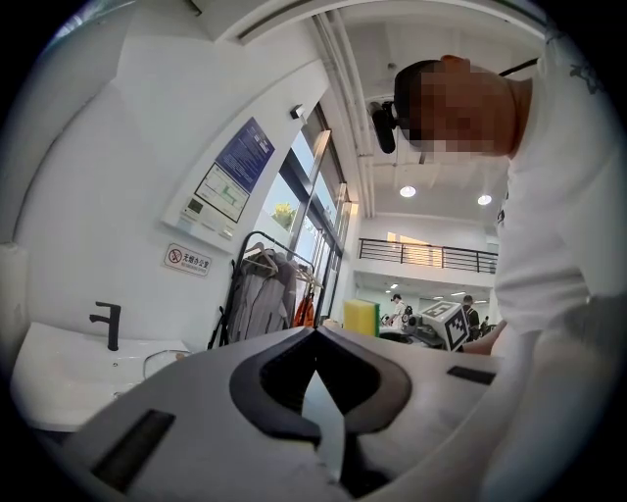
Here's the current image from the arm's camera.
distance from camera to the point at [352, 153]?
3.30 meters.
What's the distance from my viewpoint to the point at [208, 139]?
0.59 meters.
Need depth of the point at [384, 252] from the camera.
4.58 meters.
